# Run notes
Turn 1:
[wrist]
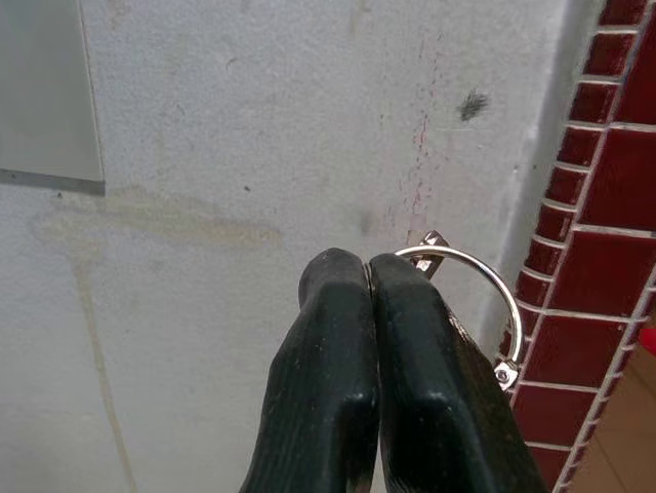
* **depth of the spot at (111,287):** 0.32 meters
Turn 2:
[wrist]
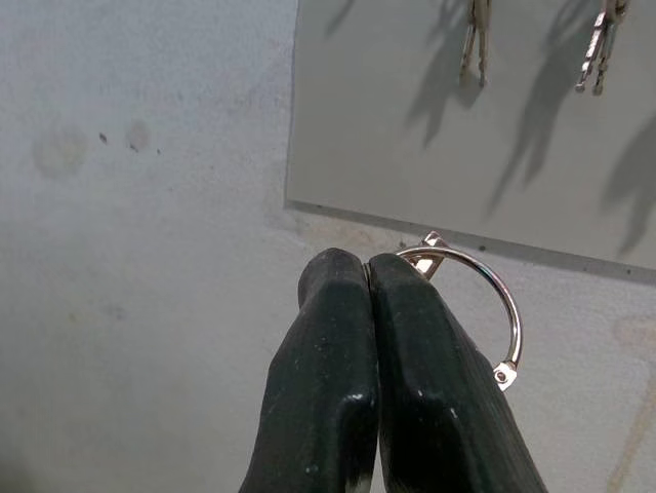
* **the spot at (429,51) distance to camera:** 0.24 meters
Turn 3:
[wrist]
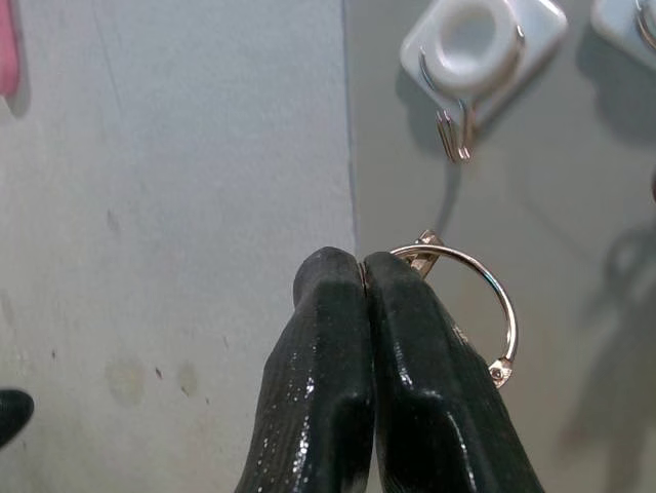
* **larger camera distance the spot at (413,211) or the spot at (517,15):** the spot at (413,211)
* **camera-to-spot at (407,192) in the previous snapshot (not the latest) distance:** 0.28 meters
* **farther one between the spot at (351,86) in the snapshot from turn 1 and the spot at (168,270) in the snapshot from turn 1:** the spot at (168,270) in the snapshot from turn 1
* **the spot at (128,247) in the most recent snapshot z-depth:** 0.32 meters
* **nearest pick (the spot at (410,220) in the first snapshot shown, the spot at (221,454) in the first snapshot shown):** the spot at (410,220) in the first snapshot shown
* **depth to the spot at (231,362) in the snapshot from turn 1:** 0.34 meters
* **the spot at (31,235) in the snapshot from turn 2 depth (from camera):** 0.45 meters
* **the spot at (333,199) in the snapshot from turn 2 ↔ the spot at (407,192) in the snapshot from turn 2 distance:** 0.05 meters
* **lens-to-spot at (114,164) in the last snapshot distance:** 0.31 meters
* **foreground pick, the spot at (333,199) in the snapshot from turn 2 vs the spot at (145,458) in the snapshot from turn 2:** the spot at (333,199) in the snapshot from turn 2
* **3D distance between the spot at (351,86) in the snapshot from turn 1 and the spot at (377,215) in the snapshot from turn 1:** 0.08 meters
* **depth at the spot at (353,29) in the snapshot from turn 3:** 0.16 meters
